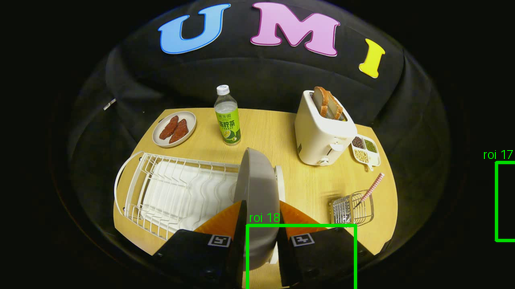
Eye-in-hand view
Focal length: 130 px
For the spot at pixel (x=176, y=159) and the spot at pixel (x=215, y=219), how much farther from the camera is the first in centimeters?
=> 20.9
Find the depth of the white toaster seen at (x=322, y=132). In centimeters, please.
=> 26.6
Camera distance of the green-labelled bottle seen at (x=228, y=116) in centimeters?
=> 31.5
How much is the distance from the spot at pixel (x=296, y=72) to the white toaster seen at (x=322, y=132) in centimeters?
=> 36.3
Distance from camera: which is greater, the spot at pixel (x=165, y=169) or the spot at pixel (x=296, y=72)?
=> spot at pixel (x=296, y=72)
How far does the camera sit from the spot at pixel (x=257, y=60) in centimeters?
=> 39.4
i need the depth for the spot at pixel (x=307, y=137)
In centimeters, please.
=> 32.3
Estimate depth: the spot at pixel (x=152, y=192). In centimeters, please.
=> 28.5
